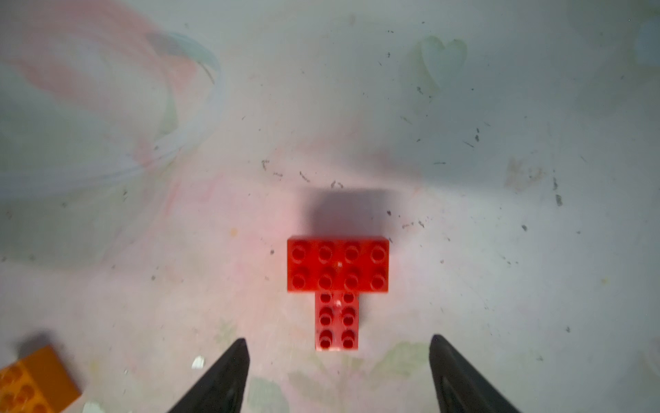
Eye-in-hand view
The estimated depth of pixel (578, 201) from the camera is 18 centimeters.
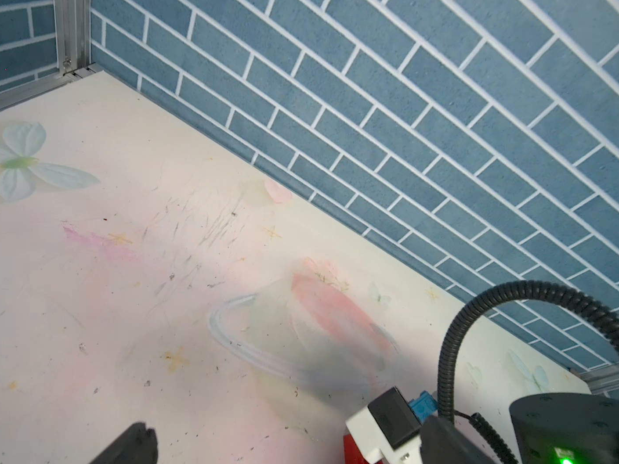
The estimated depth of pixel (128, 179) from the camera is 35 centimeters.
